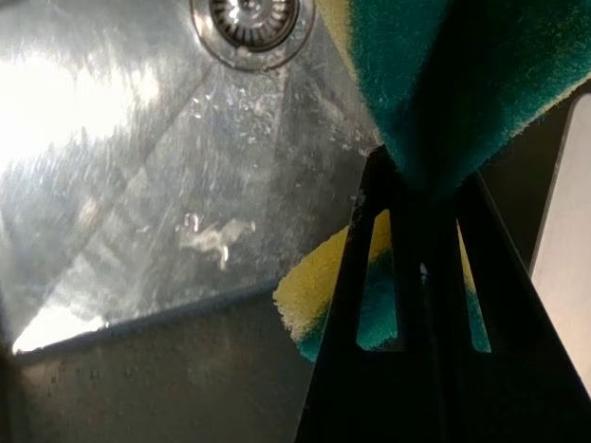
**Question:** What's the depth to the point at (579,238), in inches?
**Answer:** 18.2 in

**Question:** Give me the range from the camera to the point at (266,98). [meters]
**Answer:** 0.548 m

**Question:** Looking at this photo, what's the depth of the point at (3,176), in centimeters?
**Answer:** 46.0 cm

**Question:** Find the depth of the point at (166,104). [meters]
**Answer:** 0.506 m

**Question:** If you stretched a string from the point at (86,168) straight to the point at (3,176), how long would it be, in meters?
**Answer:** 0.057 m

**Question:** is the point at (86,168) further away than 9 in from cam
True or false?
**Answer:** true

